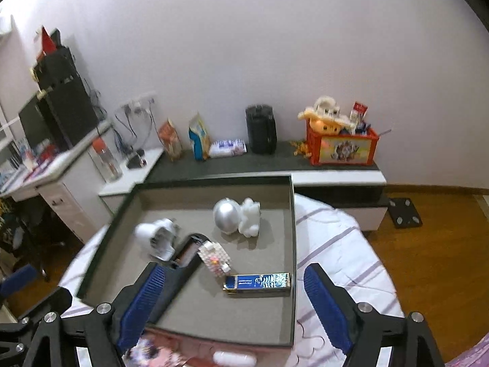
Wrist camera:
Q: Of the blue-gold lighter and the white capsule at [235, 360], is the white capsule at [235, 360] the one that isn't nearer the camera?
[A] yes
[B] no
A: [B]
Q: Applying a synthetic depth-of-field filter focused right near the lens, which would lose more detail, the white capsule at [235, 360] or the blue-gold lighter?
[A] the white capsule
[B] the blue-gold lighter
A: [B]
